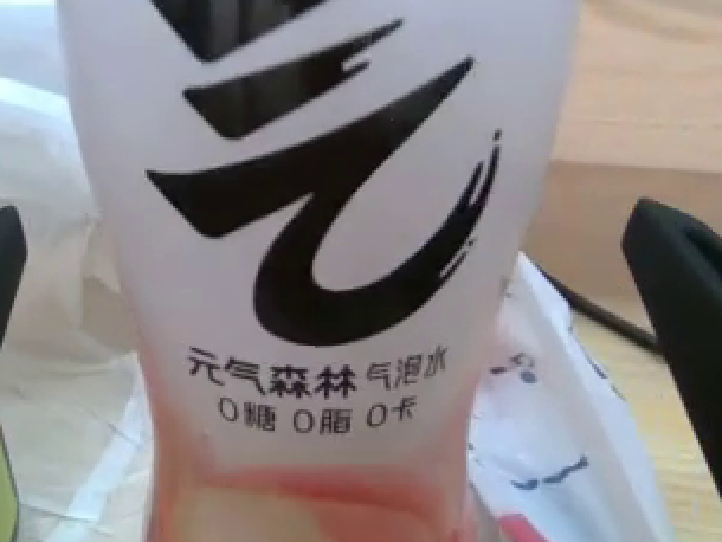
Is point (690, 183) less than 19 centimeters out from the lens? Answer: nope
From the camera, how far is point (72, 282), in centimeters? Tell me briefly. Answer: The camera sees point (72, 282) at a depth of 24.2 centimeters.
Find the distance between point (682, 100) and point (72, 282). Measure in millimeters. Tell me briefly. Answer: A straight line from point (682, 100) to point (72, 282) would be 306 millimeters long.
